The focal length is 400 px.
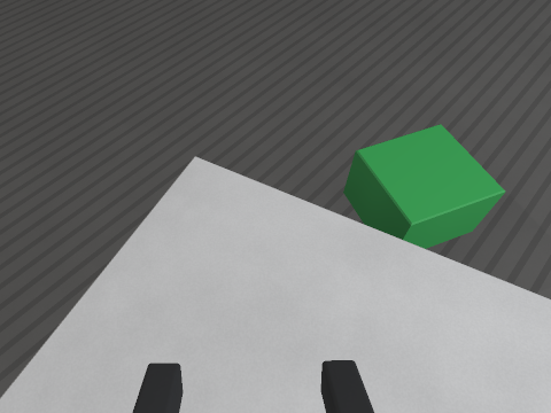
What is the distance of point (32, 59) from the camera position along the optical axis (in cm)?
32.3

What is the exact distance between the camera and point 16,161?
0.258 meters

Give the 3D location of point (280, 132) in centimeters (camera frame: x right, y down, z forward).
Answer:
(0.3, -5.2, 28.1)

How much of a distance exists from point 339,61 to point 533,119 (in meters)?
0.143

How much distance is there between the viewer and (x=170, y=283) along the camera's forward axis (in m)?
0.150

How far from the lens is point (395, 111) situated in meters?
0.296

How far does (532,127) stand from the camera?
0.291 m

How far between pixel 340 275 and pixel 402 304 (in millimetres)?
24

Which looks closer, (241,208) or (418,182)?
(241,208)

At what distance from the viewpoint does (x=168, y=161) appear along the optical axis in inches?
10.33

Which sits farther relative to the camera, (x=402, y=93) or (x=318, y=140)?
(x=402, y=93)

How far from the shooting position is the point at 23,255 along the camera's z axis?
8.58 inches

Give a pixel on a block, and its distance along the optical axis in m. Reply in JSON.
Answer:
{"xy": [420, 187], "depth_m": 0.207}

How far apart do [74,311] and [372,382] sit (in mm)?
108

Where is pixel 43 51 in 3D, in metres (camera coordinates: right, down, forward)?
(-0.201, -0.135, 0.329)

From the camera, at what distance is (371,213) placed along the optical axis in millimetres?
227

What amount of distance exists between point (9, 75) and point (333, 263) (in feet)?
1.023

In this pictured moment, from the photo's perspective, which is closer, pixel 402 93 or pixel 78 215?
pixel 78 215
